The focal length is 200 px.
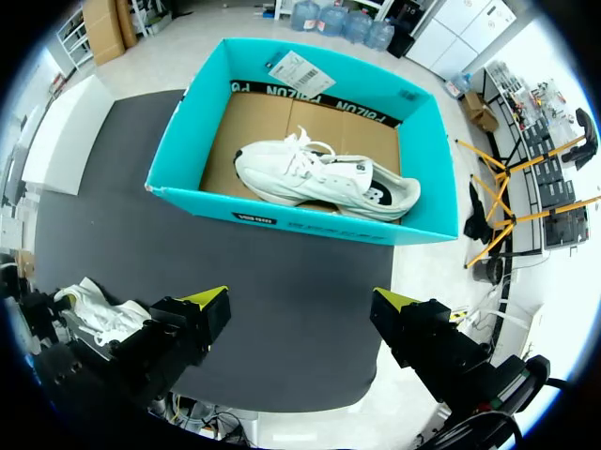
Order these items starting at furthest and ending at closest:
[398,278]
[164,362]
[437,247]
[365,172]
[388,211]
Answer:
1. [437,247]
2. [398,278]
3. [388,211]
4. [365,172]
5. [164,362]

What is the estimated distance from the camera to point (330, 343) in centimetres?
31.9

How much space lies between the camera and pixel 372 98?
0.330m

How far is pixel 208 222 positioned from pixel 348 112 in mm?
371

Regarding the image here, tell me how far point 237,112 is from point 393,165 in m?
0.348

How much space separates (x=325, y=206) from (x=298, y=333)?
0.763 feet

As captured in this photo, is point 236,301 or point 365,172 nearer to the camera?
point 365,172

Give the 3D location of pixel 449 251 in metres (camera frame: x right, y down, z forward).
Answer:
(1.211, 0.252, 1.295)

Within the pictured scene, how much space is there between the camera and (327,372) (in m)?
0.308

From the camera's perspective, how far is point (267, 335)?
0.999ft

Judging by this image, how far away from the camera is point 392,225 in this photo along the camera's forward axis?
7.91 inches

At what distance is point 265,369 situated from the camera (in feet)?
0.958

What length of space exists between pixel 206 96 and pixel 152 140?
19.5 cm

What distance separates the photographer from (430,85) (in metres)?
1.620

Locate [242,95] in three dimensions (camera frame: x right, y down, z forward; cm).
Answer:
(-12.9, -27.4, 35.6)

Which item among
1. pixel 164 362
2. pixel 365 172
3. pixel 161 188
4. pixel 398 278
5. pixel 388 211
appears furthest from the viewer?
pixel 398 278

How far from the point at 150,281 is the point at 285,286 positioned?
0.853ft

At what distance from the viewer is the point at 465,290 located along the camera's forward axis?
1283mm

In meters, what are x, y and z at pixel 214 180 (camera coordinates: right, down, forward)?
(-0.156, -0.072, 0.325)

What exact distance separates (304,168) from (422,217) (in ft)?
0.733

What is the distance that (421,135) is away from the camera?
31.4 cm

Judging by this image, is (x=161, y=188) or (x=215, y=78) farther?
(x=215, y=78)
